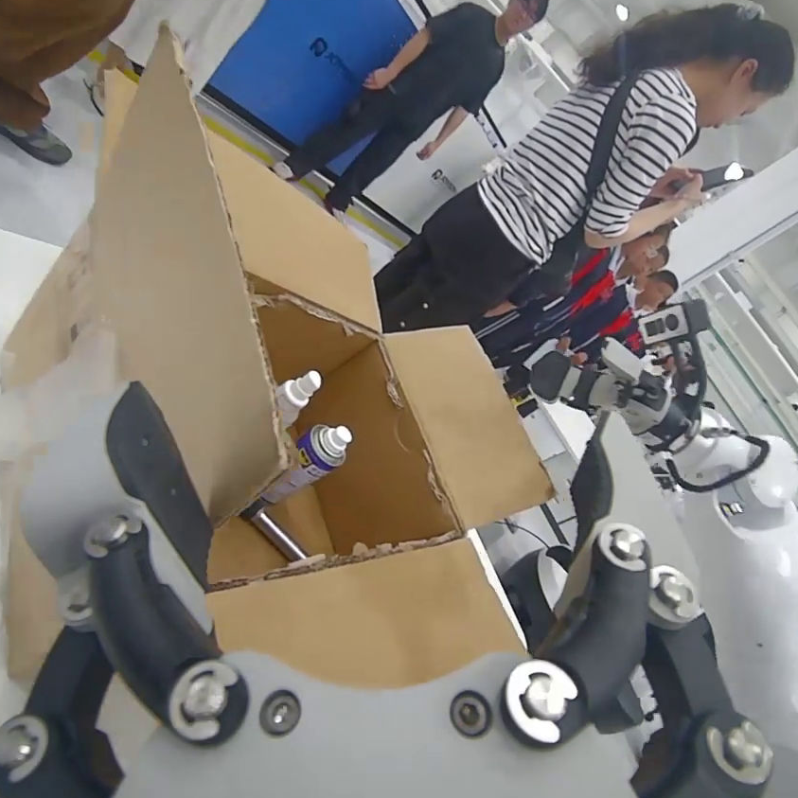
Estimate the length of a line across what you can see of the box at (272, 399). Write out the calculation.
Physical size ≈ 37.6 cm
Edges: (97, 195), (480, 642)
Size in pixels = √((480 - 97)² + (642 - 195)²) = 589 px
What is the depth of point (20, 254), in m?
0.397
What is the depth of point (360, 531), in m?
0.487
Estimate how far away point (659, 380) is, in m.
0.432
